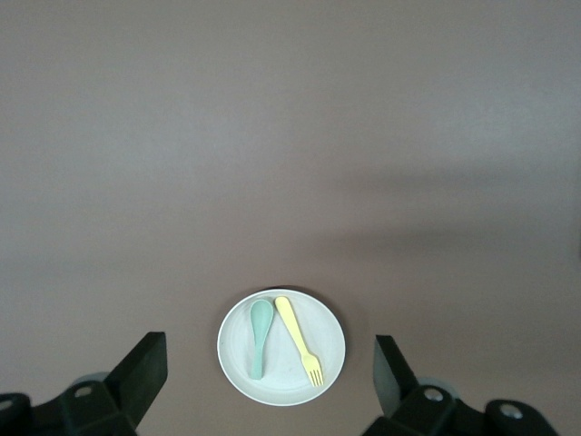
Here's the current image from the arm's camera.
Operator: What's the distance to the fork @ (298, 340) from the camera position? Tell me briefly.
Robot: Roughly 55.8 cm.
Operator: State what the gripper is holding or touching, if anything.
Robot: The gripper is not holding or touching anything.
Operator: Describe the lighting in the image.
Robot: The lighting is dim and soft, with faint reflections and shadows on the surface.
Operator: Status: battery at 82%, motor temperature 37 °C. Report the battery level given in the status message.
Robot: 82%
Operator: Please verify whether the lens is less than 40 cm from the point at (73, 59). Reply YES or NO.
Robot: NO
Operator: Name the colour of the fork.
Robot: Pale yellow
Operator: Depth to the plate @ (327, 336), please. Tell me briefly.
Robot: Depth: 56.2 cm.
